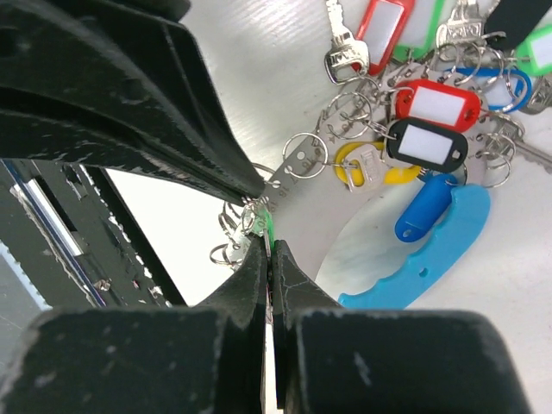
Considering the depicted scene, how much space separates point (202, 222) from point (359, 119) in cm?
13.0

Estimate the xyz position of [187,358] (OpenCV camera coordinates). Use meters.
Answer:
(-0.008, 0.014, 0.032)

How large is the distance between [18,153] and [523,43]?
0.22 m

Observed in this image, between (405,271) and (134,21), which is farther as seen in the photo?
(405,271)

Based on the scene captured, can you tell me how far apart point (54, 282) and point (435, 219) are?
305 mm

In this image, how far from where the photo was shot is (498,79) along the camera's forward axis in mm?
177

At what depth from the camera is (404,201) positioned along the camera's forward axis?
20.9 cm

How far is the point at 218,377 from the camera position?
1.24 inches

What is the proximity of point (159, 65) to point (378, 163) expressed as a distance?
116mm

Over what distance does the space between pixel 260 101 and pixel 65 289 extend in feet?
0.76

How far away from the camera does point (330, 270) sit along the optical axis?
0.23 m

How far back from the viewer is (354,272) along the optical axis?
23.2 centimetres

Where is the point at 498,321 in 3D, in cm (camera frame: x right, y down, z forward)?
(14.7, 7.5, 22.1)

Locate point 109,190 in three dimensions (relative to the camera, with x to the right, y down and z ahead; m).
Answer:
(-0.125, -0.014, 0.253)

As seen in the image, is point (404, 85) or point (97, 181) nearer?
point (404, 85)

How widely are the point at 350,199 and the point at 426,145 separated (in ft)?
0.16

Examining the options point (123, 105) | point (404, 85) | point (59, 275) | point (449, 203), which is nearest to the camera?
point (123, 105)

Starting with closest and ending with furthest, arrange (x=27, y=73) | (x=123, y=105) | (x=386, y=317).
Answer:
(x=386, y=317) < (x=27, y=73) < (x=123, y=105)

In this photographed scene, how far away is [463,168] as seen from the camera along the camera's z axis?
7.63 inches

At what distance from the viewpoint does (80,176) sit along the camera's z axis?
0.25 metres

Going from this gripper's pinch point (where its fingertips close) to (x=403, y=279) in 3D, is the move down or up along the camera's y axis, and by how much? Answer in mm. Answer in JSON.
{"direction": "down", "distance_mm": 28}

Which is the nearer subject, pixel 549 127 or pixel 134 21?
pixel 134 21

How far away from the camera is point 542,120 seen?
180 millimetres

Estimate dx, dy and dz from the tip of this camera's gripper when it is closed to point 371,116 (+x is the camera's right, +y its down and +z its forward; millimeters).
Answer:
(53, -66, 30)

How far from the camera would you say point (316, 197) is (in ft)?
0.58

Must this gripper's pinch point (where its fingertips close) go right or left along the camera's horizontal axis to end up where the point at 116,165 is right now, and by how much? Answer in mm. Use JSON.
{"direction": "left", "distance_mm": 53}

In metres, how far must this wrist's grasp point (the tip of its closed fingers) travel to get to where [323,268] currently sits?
0.10
